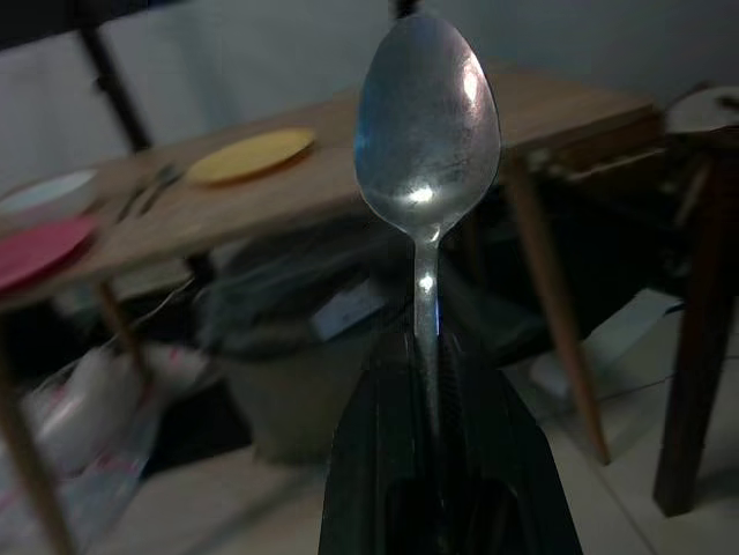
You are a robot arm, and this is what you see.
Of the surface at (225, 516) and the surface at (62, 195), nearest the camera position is the surface at (62, 195).
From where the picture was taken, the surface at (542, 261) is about 71.2 cm away.
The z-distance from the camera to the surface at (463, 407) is 7.4 cm.
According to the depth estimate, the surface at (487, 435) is 7.0 cm from the camera.
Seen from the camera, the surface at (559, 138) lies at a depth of 54.3 cm.
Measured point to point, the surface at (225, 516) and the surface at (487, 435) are 103.7 cm apart.
